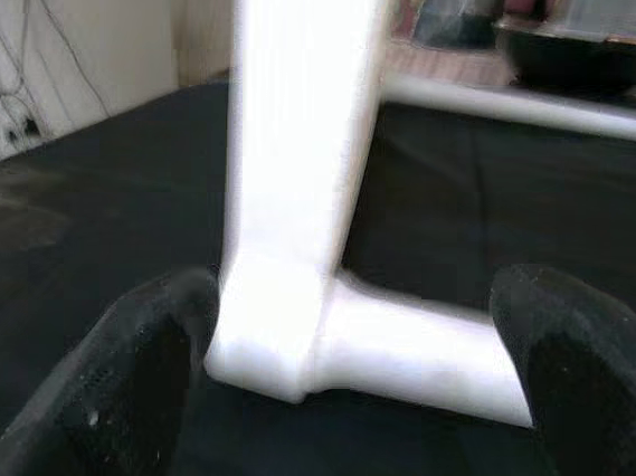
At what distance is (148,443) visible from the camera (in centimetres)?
7.0

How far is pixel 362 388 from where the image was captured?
16.6cm

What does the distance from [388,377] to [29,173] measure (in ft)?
1.038

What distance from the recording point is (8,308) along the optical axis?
214mm

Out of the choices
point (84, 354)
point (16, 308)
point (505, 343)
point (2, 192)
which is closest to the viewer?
point (84, 354)

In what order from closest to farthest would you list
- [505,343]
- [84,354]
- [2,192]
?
[84,354]
[505,343]
[2,192]

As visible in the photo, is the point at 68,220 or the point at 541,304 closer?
the point at 541,304

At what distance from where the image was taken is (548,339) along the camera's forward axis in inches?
3.09

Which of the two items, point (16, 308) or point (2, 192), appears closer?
point (16, 308)

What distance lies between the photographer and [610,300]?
75 millimetres

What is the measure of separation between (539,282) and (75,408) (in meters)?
0.079

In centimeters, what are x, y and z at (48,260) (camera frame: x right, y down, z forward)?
(-14.8, 1.3, 25.0)

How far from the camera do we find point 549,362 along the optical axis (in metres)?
0.079

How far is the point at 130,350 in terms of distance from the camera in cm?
6.4

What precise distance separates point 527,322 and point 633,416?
0.025 meters

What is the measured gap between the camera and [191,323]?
0.082 m

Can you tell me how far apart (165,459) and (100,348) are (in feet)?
0.081

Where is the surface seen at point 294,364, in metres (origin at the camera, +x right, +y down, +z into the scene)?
(-0.008, 0.045, 0.160)

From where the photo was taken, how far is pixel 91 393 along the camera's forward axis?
0.201ft

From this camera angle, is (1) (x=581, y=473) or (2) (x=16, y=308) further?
(2) (x=16, y=308)

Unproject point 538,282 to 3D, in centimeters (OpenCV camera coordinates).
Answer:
(4.1, 0.8, 8.6)

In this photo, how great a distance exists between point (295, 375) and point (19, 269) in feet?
0.571
